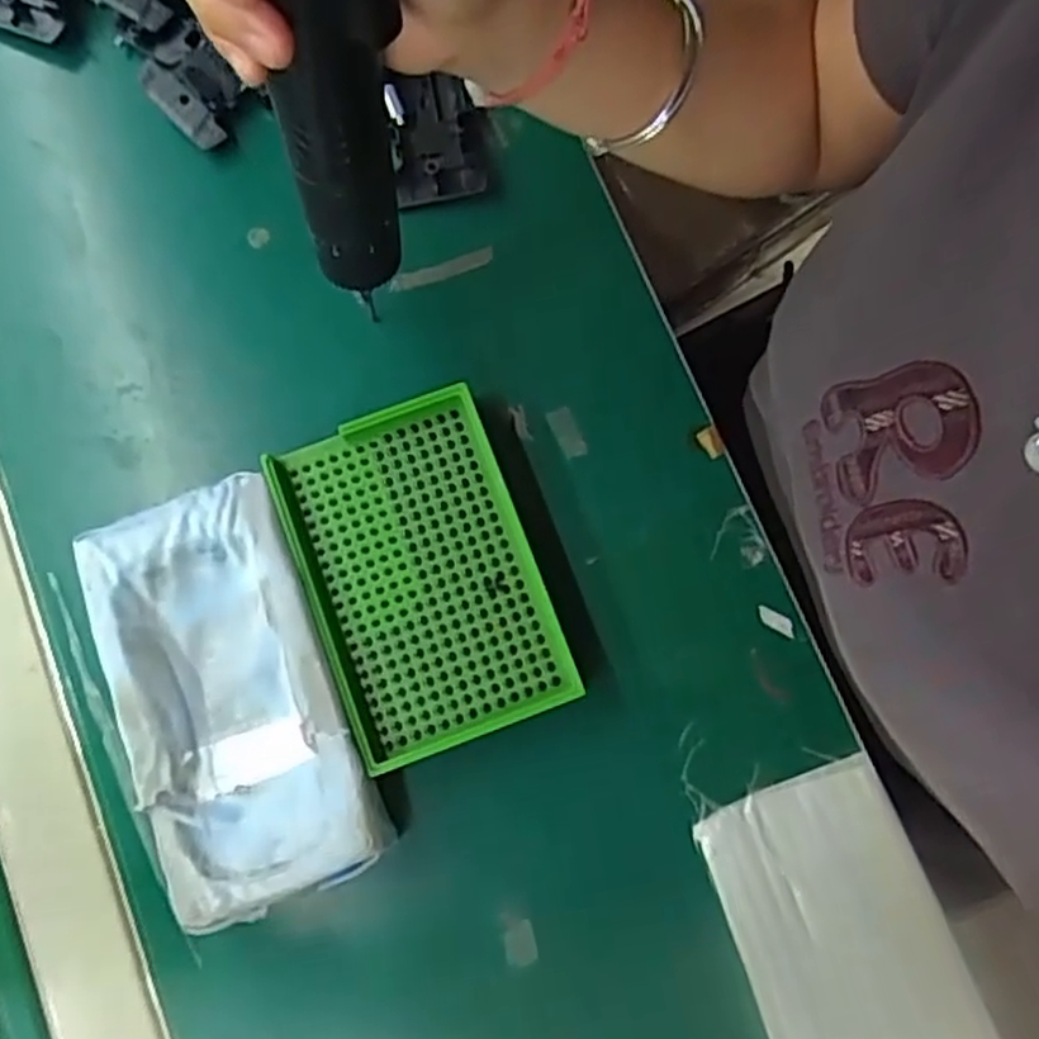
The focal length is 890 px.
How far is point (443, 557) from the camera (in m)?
0.357
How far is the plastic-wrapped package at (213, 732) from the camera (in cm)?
35.6
